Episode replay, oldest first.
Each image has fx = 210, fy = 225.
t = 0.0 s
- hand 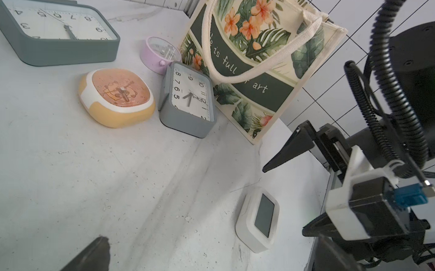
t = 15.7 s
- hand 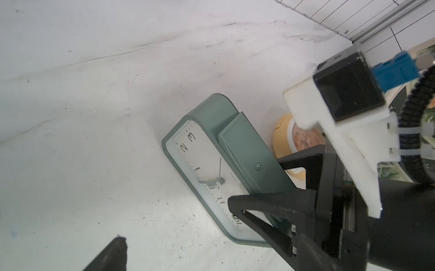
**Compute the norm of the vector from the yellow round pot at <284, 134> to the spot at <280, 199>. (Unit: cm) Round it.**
18 cm

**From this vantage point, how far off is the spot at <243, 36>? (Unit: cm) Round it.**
40 cm

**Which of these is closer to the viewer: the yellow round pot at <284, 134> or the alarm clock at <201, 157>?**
The alarm clock

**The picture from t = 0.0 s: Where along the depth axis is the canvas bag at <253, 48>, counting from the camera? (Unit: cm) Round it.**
39 cm

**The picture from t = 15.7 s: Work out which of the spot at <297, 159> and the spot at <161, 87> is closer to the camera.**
The spot at <297, 159>

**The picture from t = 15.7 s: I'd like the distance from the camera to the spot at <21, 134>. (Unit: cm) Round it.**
18 cm

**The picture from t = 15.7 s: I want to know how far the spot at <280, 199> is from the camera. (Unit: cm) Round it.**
16 cm

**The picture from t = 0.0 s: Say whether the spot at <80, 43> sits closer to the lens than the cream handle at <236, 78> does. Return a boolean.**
True

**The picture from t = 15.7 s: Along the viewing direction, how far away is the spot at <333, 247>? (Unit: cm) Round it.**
14 cm

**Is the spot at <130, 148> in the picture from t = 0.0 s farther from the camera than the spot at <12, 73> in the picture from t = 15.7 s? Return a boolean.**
True

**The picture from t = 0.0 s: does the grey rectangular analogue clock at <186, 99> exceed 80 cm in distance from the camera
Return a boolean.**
False

